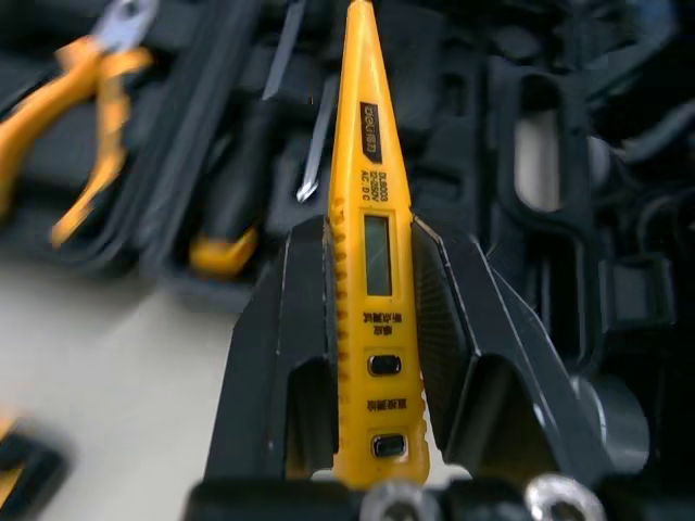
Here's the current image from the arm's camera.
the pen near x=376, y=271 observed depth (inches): 3.3
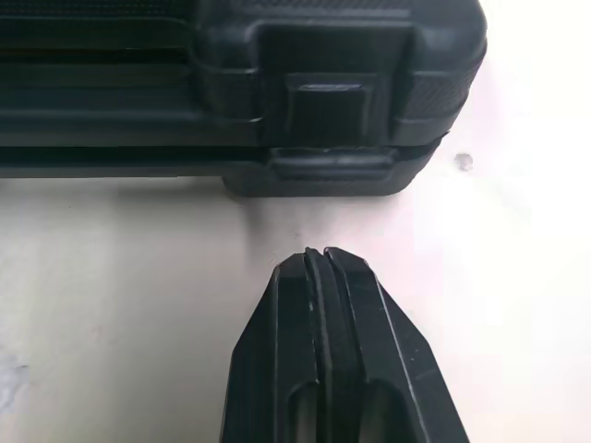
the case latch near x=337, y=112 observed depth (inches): 3.0
